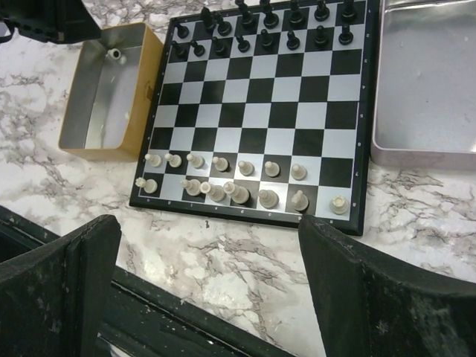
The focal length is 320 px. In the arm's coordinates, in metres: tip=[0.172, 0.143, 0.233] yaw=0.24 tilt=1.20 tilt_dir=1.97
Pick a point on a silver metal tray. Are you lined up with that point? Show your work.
Silver metal tray: pixel (452, 103)
Spot straight below the gripper: (291, 255)
Error right in the image ≈ 0.171 m
Error up in the image ≈ 0.141 m
Image right, in the arm's axes = (cos(yaw), sin(yaw)) = (cos(0.24), sin(0.24)) = (0.971, 0.238)
Image up, in the arm's axes = (-sin(yaw), cos(yaw)) = (-0.238, 0.971)
Move = error right × image right + error up × image up = 0.171 × (0.971, 0.238) + 0.141 × (-0.238, 0.971) = (0.132, 0.178) m
Target = tip + move = (0.172, 0.143) + (0.132, 0.178) = (0.304, 0.321) m
Distance to move = √(0.132² + 0.178²) = 0.222 m
Lined up (within 0.02 m)? 0.222 ≥ 0.02, so no
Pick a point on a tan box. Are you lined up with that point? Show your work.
Tan box: pixel (108, 104)
Spot straight below the gripper: (291, 255)
Error right in the image ≈ -0.261 m
Error up in the image ≈ 0.234 m
Image right, in the arm's axes = (cos(yaw), sin(yaw)) = (cos(0.24), sin(0.24)) = (0.971, 0.238)
Image up, in the arm's axes = (-sin(yaw), cos(yaw)) = (-0.238, 0.971)
Move = error right × image right + error up × image up = -0.261 × (0.971, 0.238) + 0.234 × (-0.238, 0.971) = (-0.309, 0.165) m
Target = tip + move = (0.172, 0.143) + (-0.309, 0.165) = (-0.137, 0.308) m
Distance to move = √((-0.309)² + 0.165²) = 0.350 m
Lined up (within 0.02 m)? 0.350 ≥ 0.02, so no
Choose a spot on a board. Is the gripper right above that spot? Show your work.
Board: pixel (262, 104)
Spot straight below the gripper: (291, 255)
Error right in the image ≈ -0.018 m
Error up in the image ≈ 0.173 m
Image right, in the arm's axes = (cos(yaw), sin(yaw)) = (cos(0.24), sin(0.24)) = (0.971, 0.238)
Image up, in the arm's axes = (-sin(yaw), cos(yaw)) = (-0.238, 0.971)
Move = error right × image right + error up × image up = -0.018 × (0.971, 0.238) + 0.173 × (-0.238, 0.971) = (-0.059, 0.164) m
Target = tip + move = (0.172, 0.143) + (-0.059, 0.164) = (0.113, 0.307) m
Distance to move = √((-0.059)² + 0.164²) = 0.174 m
Lined up (within 0.02 m)? 0.174 ≥ 0.02, so no
